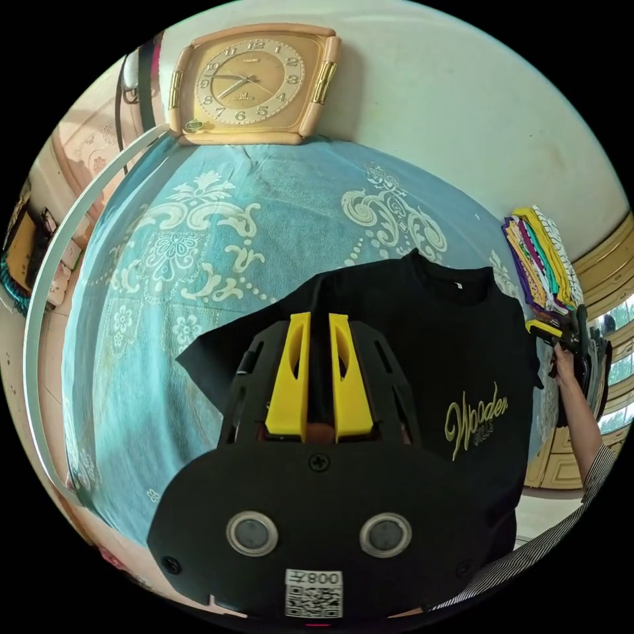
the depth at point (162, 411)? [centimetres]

18.7 cm.

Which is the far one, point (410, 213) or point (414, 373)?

It's point (410, 213).

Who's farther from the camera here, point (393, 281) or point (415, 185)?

Point (415, 185) is further.

